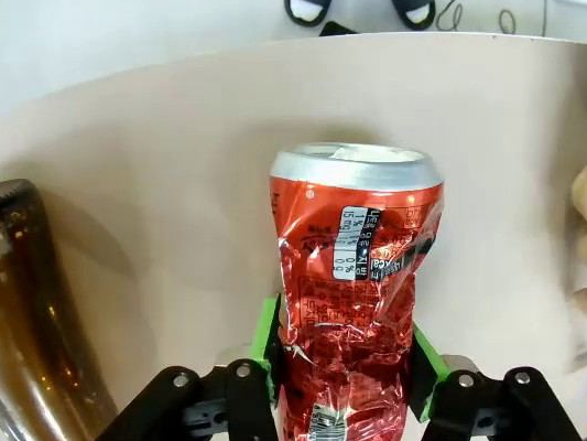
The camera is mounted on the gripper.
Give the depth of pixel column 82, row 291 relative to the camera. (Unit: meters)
approx. 0.149 m
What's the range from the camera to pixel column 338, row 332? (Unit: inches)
approx. 4.4 in
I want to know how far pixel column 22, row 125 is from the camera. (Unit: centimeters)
approx. 12.5 cm
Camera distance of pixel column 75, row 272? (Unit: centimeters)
approx. 14.6 cm
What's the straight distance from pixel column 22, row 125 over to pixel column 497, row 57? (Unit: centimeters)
approx. 18.5 cm
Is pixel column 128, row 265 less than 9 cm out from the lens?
no
